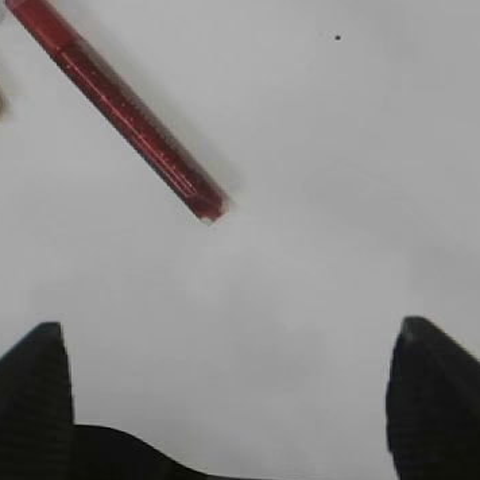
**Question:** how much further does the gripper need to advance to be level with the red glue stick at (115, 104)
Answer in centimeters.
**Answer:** 17.5 centimeters.

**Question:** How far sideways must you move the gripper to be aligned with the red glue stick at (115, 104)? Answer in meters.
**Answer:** Left 0.044 meters.

